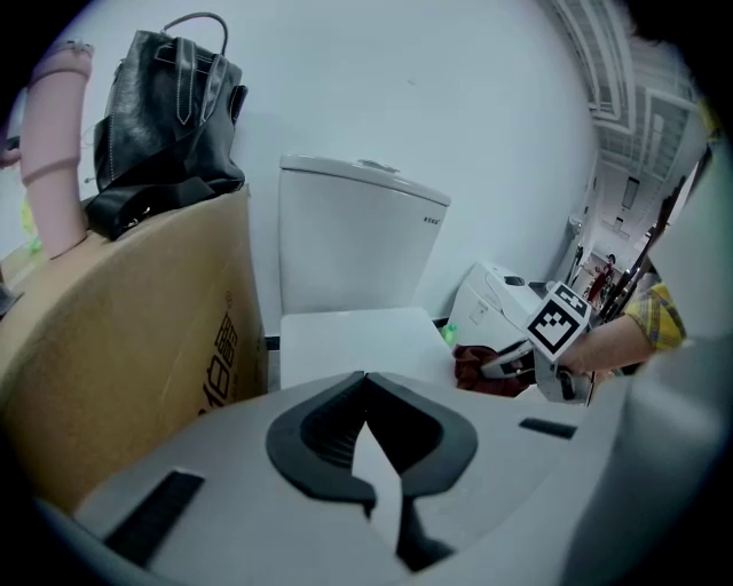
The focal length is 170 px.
Q: Work out how far the lid at pixel x=349, y=342 is from the camera's viewpoint. (Unit: centimeters) Return JSON.
A: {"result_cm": 31.6}
Q: The surface at x=245, y=167 or the surface at x=505, y=283: which one is farther away from the camera? Return JSON.
A: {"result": "surface at x=505, y=283"}
Q: distance from camera to the surface at x=262, y=321 in centimeters? Return JSON.
A: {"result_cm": 59.1}
Q: What's the distance from my viewpoint to the surface at x=395, y=251 in centimeters? Return JSON.
A: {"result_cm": 36.9}
